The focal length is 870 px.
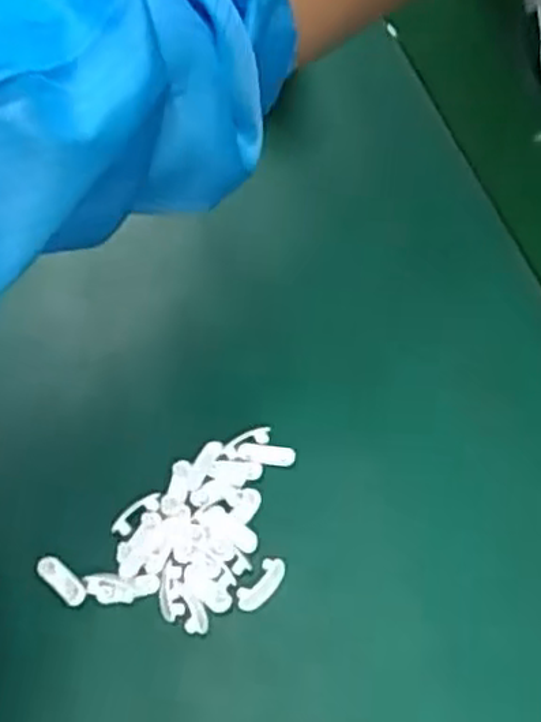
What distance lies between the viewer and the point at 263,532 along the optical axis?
40.8 cm

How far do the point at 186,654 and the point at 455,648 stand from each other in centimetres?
12.1

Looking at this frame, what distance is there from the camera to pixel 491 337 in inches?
19.82

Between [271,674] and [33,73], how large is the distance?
0.26 m

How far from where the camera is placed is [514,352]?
1.646 ft

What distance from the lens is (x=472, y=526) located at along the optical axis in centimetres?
40.7

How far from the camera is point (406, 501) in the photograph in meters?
0.42

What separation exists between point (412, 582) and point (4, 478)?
29.7 centimetres

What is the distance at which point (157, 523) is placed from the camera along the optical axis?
414 mm

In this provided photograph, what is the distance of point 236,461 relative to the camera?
43.0cm

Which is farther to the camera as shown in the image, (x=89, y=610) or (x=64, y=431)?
(x=64, y=431)

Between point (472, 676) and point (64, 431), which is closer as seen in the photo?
point (472, 676)

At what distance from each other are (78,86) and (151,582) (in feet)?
0.73

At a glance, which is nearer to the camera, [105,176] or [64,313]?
[105,176]

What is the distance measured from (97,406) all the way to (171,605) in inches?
7.47

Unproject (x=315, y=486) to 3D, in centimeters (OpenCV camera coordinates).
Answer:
(2.2, 6.2, 42.3)

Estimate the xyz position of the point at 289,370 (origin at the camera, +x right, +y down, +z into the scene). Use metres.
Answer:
(0.012, 0.006, 0.525)

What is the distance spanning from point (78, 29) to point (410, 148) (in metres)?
0.28

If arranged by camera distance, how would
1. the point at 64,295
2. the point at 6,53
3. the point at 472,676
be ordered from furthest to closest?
the point at 64,295
the point at 472,676
the point at 6,53

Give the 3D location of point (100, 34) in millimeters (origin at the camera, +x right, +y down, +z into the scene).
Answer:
(-56, -107, 293)

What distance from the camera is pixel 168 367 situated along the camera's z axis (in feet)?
1.74

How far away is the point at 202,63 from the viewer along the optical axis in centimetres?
32.6

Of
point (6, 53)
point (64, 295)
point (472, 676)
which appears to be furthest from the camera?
point (64, 295)
